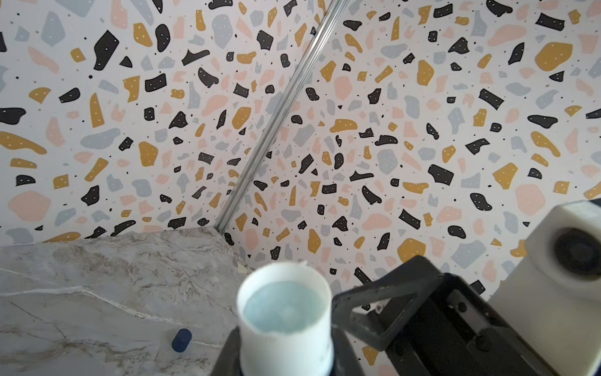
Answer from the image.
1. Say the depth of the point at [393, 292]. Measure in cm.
16.9cm.
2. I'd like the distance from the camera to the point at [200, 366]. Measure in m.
0.484m.
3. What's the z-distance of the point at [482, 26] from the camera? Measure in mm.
680mm.
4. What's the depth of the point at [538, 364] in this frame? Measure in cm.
14.2cm.
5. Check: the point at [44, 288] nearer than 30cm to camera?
No.
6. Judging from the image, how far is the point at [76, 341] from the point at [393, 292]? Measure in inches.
18.4in.
